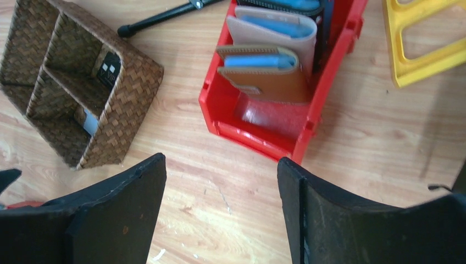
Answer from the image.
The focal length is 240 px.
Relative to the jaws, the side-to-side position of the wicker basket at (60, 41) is 25.4 cm left.
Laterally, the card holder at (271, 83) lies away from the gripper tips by 4.4 cm right.
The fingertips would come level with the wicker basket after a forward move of 24.9 cm.
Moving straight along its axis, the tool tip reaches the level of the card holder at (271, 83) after 9.4 cm.
